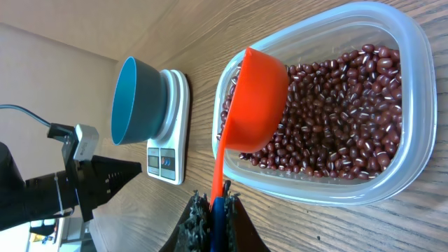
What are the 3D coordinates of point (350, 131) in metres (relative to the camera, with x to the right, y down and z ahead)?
(0.093, 0.004, 0.162)

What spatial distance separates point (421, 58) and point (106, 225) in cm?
92.2

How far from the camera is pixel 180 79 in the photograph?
42.0 cm

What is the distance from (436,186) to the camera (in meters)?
0.142

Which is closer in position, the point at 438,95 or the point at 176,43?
the point at 438,95

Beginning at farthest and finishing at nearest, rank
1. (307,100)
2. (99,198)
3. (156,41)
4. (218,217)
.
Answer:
(156,41), (99,198), (307,100), (218,217)

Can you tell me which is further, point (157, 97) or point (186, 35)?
point (186, 35)

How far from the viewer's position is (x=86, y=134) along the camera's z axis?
30.3 centimetres

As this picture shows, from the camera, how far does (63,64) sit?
98.4 centimetres

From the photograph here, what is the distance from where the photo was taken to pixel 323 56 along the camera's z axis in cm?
17.5

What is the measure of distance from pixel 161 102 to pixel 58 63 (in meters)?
0.863

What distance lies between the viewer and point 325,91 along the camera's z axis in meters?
0.180

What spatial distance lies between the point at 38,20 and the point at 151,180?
735 millimetres

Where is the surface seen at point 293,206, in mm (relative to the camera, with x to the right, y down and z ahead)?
(70, 80, 221)

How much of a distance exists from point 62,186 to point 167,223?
19.6 centimetres

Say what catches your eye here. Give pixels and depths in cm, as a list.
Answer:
- tub (413, 83): 10.0 cm

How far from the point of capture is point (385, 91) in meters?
0.141

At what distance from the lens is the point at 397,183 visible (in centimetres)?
10.0
